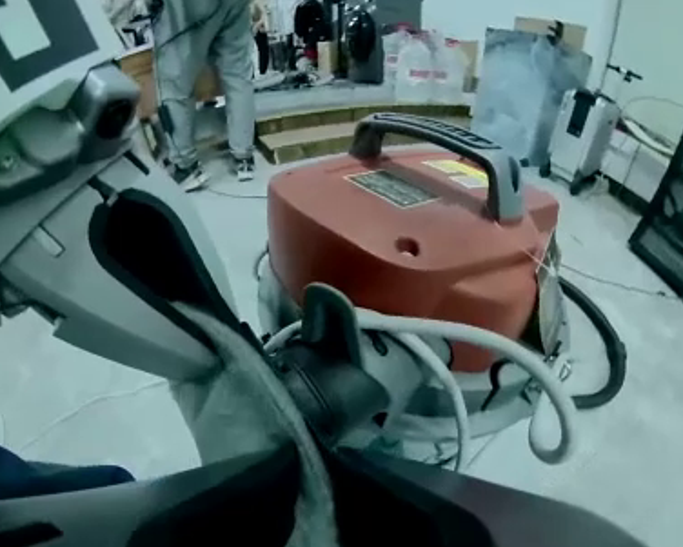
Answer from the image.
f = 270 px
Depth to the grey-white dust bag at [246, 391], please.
Estimated at 10.9 centimetres.
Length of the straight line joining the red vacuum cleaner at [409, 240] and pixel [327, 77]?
Roughly 310.5 centimetres.
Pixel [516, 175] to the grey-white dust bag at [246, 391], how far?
Looks like 19.3 centimetres.
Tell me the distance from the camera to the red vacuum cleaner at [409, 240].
Maybe 13.7 centimetres.
